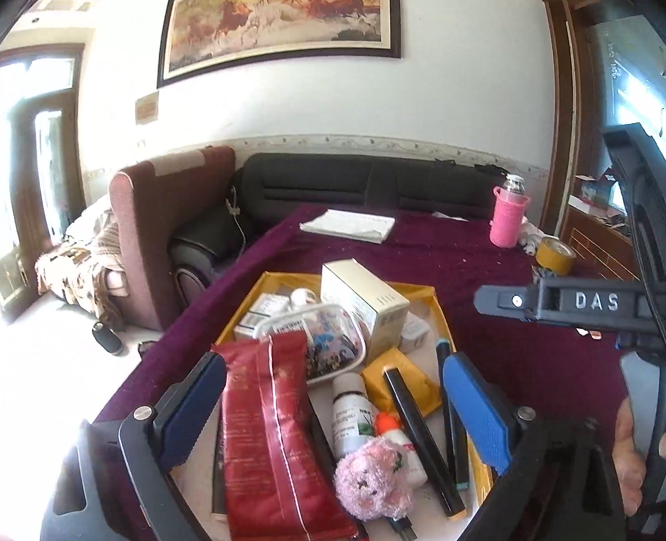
(1) Estimate depth: the surface at x=399, y=83. Tell me briefly.
Solution: The camera is separated from the surface at x=399, y=83 by 1.410 metres.
(2) Where in the image do you see a pink plush toy, and how far from the camera (in metres)?
Solution: x=373, y=479, 0.124 metres
(3) What depth would a depth sensor at the camera report for the surface at x=383, y=358? Tell me briefly.
Solution: The distance between the lens and the surface at x=383, y=358 is 0.239 metres.
(4) Where in the image can you see a red foil packet?
Solution: x=269, y=437
(5) Find the yellow-rimmed tray and give the pixel.
Solution: x=433, y=296
